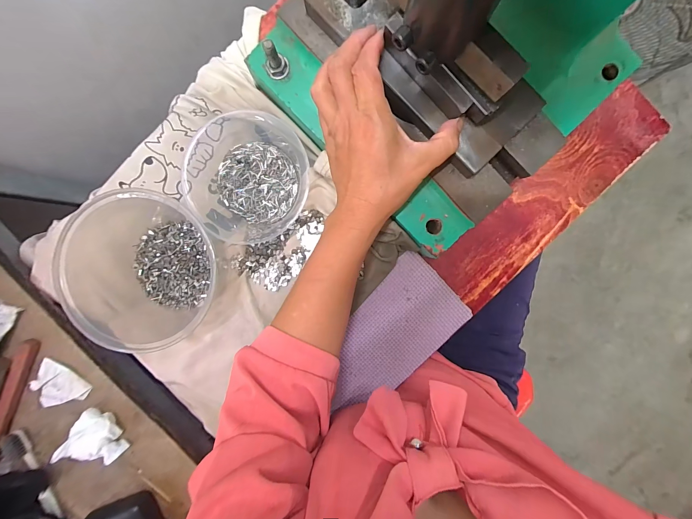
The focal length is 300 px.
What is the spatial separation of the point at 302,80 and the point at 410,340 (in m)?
0.29

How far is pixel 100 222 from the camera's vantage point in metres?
0.32

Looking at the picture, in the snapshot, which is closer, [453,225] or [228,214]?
[453,225]

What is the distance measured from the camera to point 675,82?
1.05m

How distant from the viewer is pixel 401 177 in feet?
0.76

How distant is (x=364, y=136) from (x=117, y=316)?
0.31 m

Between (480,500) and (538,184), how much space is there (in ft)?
1.01

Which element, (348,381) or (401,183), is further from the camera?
(348,381)

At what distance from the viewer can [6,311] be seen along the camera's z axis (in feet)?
0.95

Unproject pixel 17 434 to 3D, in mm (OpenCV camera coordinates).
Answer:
(-324, 173, 296)

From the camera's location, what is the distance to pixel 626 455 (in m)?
1.11

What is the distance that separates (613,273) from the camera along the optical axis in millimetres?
1102

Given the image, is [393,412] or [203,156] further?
[203,156]

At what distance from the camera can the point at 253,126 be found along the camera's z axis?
0.32 m

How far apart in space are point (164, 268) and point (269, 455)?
0.732 ft

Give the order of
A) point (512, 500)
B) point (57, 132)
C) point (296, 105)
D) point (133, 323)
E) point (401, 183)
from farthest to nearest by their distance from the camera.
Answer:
point (57, 132)
point (133, 323)
point (296, 105)
point (401, 183)
point (512, 500)

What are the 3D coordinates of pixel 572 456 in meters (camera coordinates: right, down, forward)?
(0.832, 0.722, 1.102)

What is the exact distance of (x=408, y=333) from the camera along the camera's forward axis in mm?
343

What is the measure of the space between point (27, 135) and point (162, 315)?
0.32 m

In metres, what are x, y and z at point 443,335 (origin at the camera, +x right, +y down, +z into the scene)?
(0.111, 0.087, 0.343)

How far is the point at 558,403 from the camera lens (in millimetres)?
1071

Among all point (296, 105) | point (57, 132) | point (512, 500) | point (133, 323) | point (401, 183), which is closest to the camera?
point (512, 500)

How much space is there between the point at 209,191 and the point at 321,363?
0.733 feet
